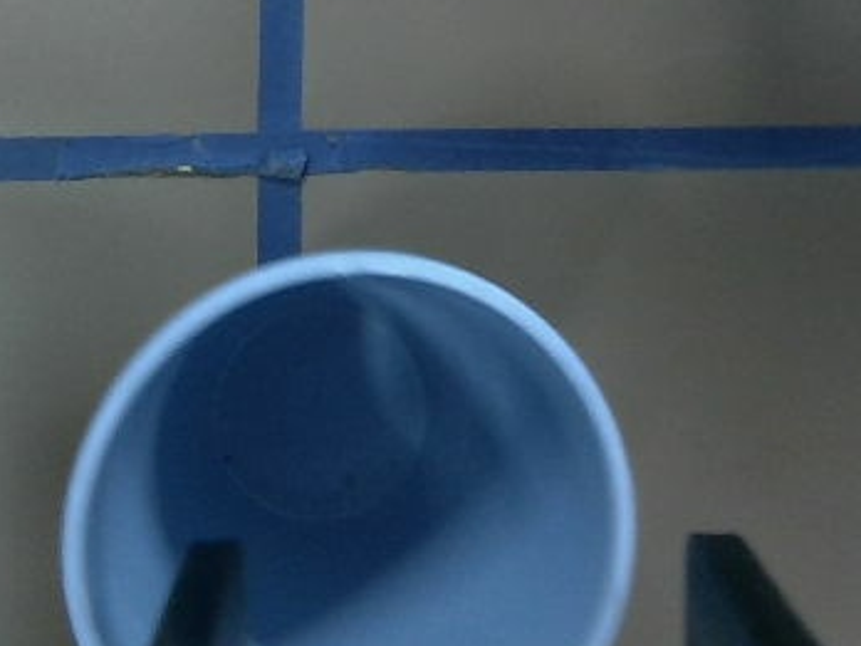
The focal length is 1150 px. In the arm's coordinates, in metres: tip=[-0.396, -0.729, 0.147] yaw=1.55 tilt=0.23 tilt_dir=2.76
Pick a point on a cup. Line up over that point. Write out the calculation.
Cup: pixel (374, 419)
Going straight down, the gripper lands at: (386, 462)
Error right in the image ≈ -0.002 m
Error up in the image ≈ 0.011 m
Image right, in the arm's axes = (cos(yaw), sin(yaw)) = (cos(1.55), sin(1.55)) = (0.021, 1.000)
Image up, in the arm's axes = (-sin(yaw), cos(yaw)) = (-1.000, 0.021)
Move = error right * image right + error up * image up = -0.002 * (0.021, 1.000) + 0.011 * (-1.000, 0.021) = (-0.011, -0.002) m
New position = tip + move = (-0.396, -0.729) + (-0.011, -0.002) = (-0.407, -0.731) m
Length of the move = sqrt((-0.011)^2 + (-0.002)^2) = 0.011 m
Lined up already (within 0.02 m)? 0.011 < 0.02, so yes
